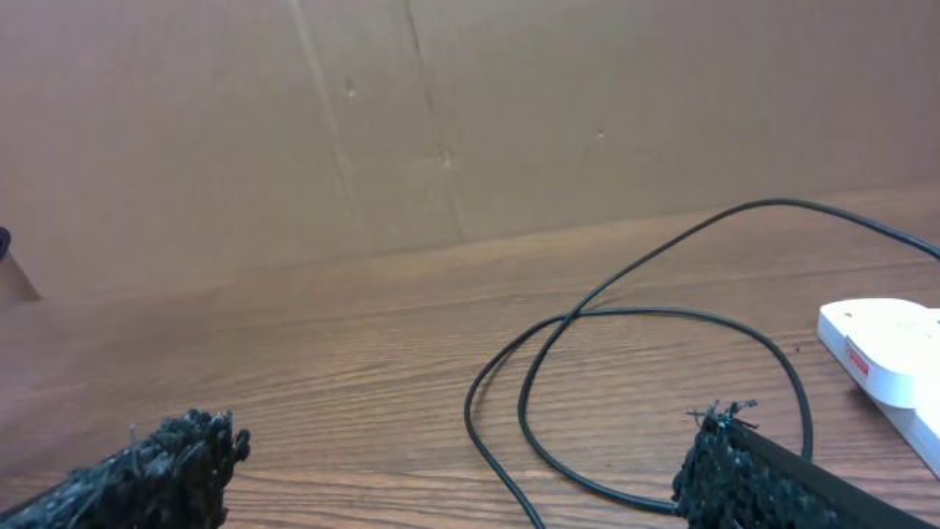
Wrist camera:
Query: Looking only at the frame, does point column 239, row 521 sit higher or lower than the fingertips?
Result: Lower.
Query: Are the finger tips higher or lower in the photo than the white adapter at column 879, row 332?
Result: Lower.
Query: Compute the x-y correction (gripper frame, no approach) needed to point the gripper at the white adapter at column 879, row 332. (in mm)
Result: Right by 252 mm; down by 88 mm.
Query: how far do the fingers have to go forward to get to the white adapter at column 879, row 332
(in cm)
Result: About 17.5 cm.
